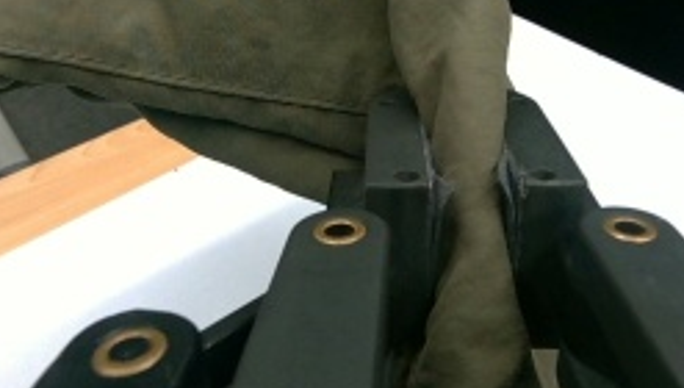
Out of the spot at (522,62) and the spot at (170,15), the one further from the camera is the spot at (522,62).
In this photo, of the spot at (186,275) and the spot at (627,278), the more distant one is the spot at (186,275).
The distance from the camera to the spot at (666,54) comes out to 108.0 cm.
Comparing the spot at (211,65) and the spot at (173,231), the more distant object is the spot at (173,231).
The direct distance between the spot at (666,54) and the spot at (211,65) works out to 117.0 cm.
